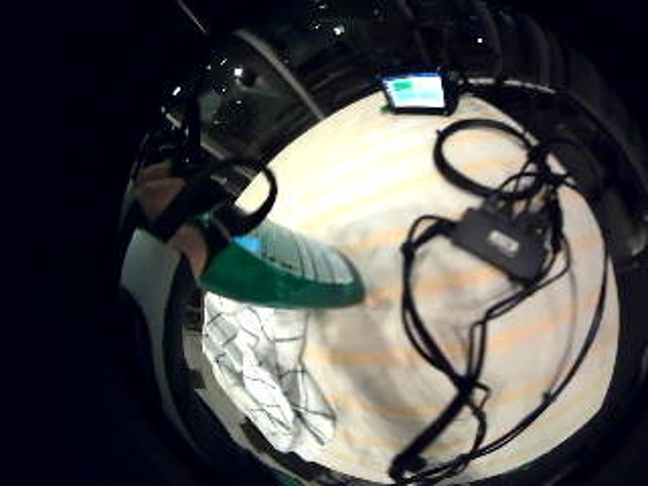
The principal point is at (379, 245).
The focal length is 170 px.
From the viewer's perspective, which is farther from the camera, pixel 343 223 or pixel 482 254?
pixel 343 223

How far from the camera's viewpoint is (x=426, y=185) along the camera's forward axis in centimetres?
19.4

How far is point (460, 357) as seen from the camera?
0.395 ft

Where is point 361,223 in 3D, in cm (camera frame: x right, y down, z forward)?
(-2.4, -2.8, 21.4)

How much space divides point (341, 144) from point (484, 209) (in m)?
0.316

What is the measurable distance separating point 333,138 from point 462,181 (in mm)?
336

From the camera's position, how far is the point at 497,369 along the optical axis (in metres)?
0.101

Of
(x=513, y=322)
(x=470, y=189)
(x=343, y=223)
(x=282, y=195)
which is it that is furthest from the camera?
(x=282, y=195)

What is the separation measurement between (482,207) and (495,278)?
71mm

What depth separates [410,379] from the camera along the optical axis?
12.9 centimetres

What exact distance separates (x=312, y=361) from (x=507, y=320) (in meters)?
0.233

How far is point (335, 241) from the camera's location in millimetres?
222

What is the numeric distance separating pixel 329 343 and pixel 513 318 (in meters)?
0.204

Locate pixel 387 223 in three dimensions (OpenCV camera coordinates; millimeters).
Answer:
(10, -26, 197)

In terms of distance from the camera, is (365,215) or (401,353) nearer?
(401,353)

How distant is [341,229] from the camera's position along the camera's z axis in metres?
0.225

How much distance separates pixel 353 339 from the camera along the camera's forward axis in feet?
0.541

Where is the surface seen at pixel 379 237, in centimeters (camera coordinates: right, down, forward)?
(0.0, -0.9, 19.5)

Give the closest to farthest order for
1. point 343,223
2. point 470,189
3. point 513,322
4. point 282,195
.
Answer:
1. point 513,322
2. point 470,189
3. point 343,223
4. point 282,195

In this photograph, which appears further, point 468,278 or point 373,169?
point 373,169

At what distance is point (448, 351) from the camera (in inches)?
5.05

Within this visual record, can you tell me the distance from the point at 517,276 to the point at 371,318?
14.9cm

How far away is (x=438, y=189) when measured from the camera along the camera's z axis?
18.6 cm
